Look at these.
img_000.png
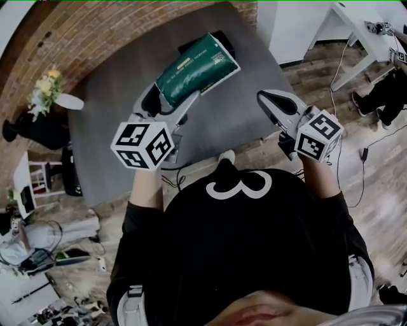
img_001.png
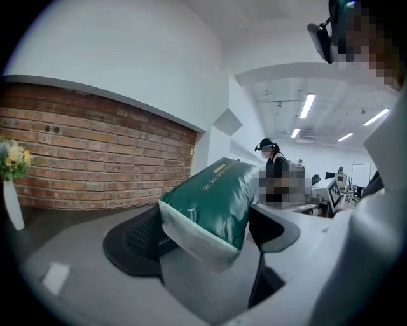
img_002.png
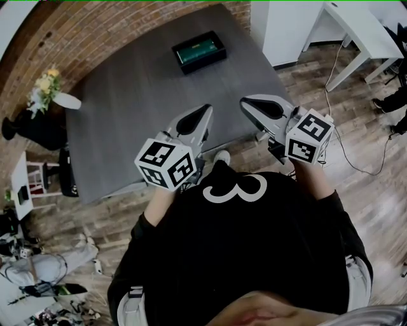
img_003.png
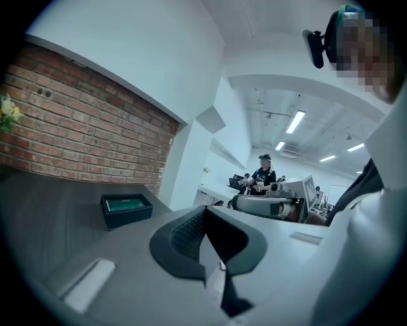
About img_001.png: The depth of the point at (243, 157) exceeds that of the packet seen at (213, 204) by 2.17 meters.
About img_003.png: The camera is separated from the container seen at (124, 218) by 0.27 meters.
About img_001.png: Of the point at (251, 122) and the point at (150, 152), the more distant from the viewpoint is the point at (251, 122).
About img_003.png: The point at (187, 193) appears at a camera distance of 1.03 meters.
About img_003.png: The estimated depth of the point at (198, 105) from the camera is 0.85 meters.
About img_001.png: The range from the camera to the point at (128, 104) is 0.43 meters.
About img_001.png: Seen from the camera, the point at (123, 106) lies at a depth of 0.44 meters.
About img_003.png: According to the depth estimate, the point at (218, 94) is 0.80 meters from the camera.
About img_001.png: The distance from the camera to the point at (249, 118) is 1.95 meters.
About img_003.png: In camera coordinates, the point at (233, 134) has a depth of 1.99 meters.
